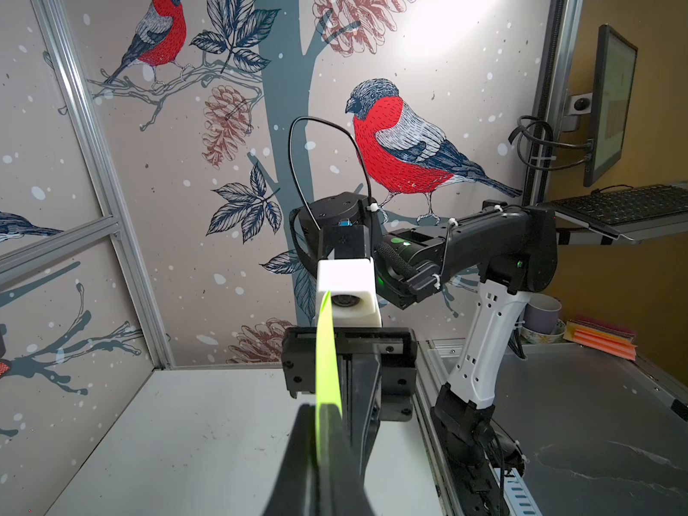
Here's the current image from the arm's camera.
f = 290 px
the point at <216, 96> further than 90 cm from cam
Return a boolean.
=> false
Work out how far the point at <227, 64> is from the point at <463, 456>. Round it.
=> From the point at <227, 64> to the point at <463, 456> it is 86 cm.
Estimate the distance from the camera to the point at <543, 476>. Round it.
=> The distance from the camera to the point at <543, 476> is 55 cm.
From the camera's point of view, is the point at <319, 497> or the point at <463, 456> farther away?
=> Of the point at <463, 456> and the point at <319, 497>, the one farther from the camera is the point at <463, 456>.
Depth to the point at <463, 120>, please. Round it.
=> The camera sees the point at <463, 120> at a depth of 66 cm.
